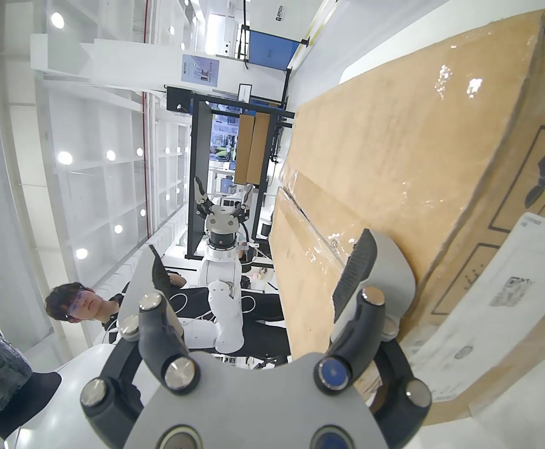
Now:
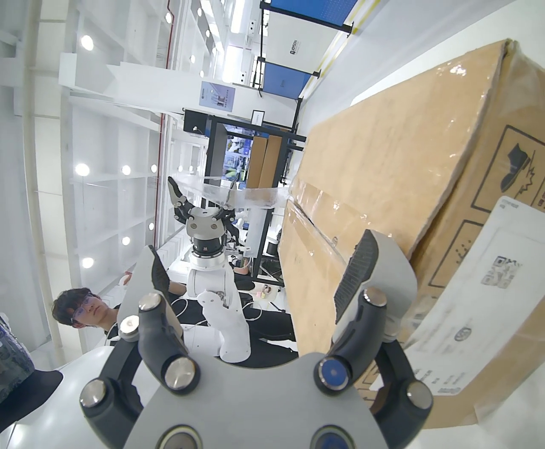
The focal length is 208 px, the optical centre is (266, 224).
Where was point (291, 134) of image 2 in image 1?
[280, 110]
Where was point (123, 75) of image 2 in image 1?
[98, 53]
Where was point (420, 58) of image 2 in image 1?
[417, 21]
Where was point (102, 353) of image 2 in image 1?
[102, 350]
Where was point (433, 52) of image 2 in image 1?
[432, 15]
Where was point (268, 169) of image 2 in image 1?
[257, 149]
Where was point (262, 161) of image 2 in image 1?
[251, 141]
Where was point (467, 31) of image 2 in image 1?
out of view
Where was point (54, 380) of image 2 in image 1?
[53, 382]
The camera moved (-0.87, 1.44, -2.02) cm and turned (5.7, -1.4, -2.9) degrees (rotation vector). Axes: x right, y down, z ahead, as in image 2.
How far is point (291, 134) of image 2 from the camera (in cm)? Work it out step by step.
Match in image 1: (280, 110)
Lens distortion: small
Corrected for the turn = (280, 110) rotated by (-5.7, 1.4, 2.9) degrees = (289, 136)
Shift in x = 289 − 291 = -2 px, too small to triangulate
Depth ≈ 88.4 cm
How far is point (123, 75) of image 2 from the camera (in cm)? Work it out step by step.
Match in image 1: (98, 53)
Lens distortion: too large to triangulate
Depth ≈ 324.8 cm
